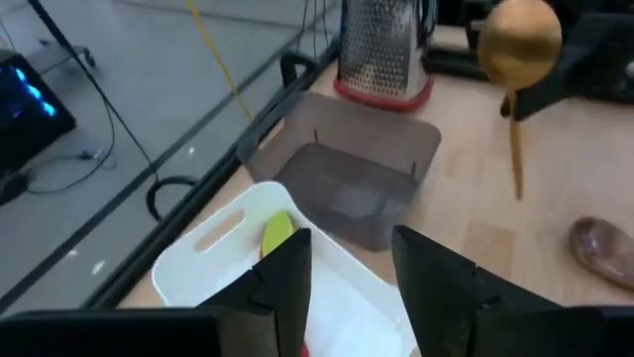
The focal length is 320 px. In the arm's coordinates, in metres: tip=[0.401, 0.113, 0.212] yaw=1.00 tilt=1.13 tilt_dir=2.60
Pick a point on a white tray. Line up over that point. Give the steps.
White tray: at (358, 326)
Spot straight below the gripper: below the picture
Error right in the picture ≈ 0.011 m
Error up in the picture ≈ 0.050 m
Picture right, in the arm's axes = (cos(yaw), sin(yaw)) = (cos(1.00), sin(1.00)) = (0.540, 0.841)
Picture up, in the arm's axes = (-sin(yaw), cos(yaw)) = (-0.841, 0.540)
Move = error right × picture right + error up × picture up = 0.011 × (0.540, 0.841) + 0.050 × (-0.841, 0.540) = (-0.036, 0.036) m
Goal = tip + move = (0.401, 0.113) + (-0.036, 0.036) = (0.365, 0.149) m
Length of the move = √((-0.036)² + 0.036²) = 0.051 m
Already lined up (within 0.02 m)? 0.051 ≥ 0.02, so no
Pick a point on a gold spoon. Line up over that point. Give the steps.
Gold spoon: at (533, 41)
Spot straight below the gripper: below the picture
Error right in the picture ≈ 0.108 m
Error up in the picture ≈ 0.112 m
Picture right, in the arm's axes = (cos(yaw), sin(yaw)) = (cos(1.00), sin(1.00)) = (0.540, 0.841)
Picture up, in the arm's axes = (-sin(yaw), cos(yaw)) = (-0.841, 0.540)
Move = error right × picture right + error up × picture up = 0.108 × (0.540, 0.841) + 0.112 × (-0.841, 0.540) = (-0.036, 0.151) m
Goal = tip + move = (0.401, 0.113) + (-0.036, 0.151) = (0.365, 0.264) m
Length of the move = √((-0.036)² + 0.151²) = 0.155 m
Already lined up (within 0.02 m)? 0.155 ≥ 0.02, so no
